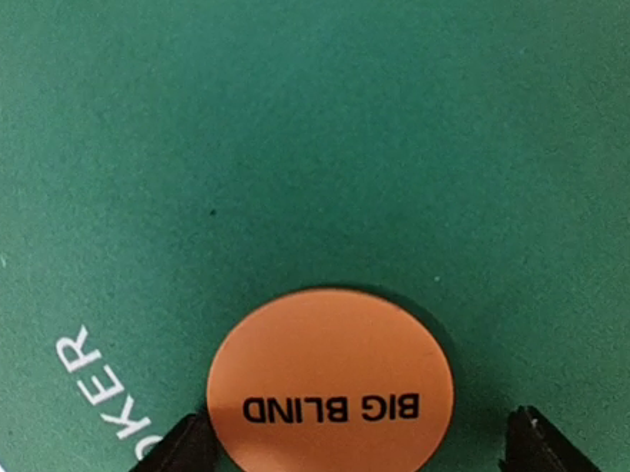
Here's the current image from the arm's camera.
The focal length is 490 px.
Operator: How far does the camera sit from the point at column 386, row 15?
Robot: About 8.3 cm from the camera.
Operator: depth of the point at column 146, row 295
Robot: It's about 9.4 cm away.
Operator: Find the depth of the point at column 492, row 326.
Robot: I'd estimate 9.3 cm.
